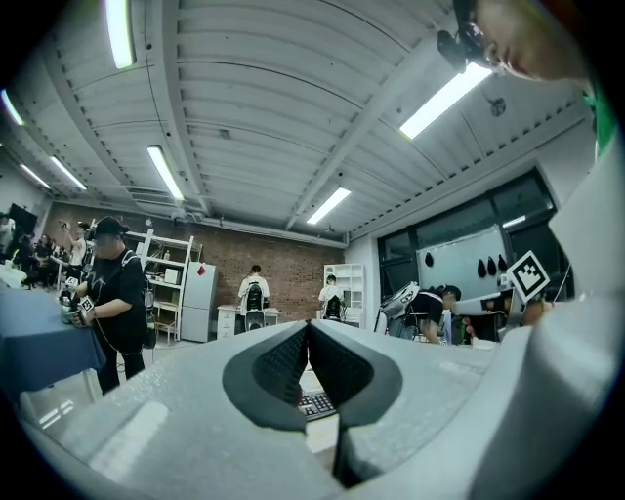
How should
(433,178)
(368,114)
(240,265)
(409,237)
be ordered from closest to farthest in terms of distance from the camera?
(368,114)
(433,178)
(409,237)
(240,265)

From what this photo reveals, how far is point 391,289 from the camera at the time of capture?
321.0 centimetres

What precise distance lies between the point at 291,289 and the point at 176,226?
321.1 centimetres

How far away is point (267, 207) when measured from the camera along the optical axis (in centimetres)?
312.3

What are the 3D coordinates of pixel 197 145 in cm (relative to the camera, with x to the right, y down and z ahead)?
(-152.5, -139.8, 150.3)

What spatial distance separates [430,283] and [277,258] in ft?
11.500

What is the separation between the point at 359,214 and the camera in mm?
3223

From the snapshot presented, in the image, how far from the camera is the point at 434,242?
242.8cm

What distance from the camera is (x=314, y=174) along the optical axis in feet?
7.058

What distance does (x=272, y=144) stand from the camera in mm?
1639

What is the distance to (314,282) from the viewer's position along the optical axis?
395.8cm

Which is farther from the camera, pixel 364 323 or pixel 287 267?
pixel 287 267

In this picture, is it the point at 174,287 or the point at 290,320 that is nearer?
the point at 174,287

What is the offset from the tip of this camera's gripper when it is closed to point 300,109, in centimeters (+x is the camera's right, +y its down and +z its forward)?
(-9.3, -148.2, 110.2)

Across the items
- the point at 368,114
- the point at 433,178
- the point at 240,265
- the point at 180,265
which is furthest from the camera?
the point at 240,265

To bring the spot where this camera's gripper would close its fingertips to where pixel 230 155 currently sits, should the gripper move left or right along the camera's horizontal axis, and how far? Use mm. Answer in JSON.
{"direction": "left", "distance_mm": 1116}

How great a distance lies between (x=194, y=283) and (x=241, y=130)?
266.0 centimetres

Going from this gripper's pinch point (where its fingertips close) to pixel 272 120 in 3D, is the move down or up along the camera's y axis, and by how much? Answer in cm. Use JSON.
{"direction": "up", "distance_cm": 145.9}

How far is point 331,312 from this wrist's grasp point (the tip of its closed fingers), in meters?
2.736

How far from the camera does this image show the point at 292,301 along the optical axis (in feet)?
11.787

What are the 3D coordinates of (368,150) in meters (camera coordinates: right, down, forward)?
(0.786, -1.248, 1.651)

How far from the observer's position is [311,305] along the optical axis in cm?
375.5

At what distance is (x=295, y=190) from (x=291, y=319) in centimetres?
299.7

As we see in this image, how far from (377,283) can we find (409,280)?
0.755 metres

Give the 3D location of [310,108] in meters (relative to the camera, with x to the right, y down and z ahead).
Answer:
(0.016, -1.427, 1.199)

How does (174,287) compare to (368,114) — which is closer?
(368,114)

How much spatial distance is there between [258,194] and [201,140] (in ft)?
4.535
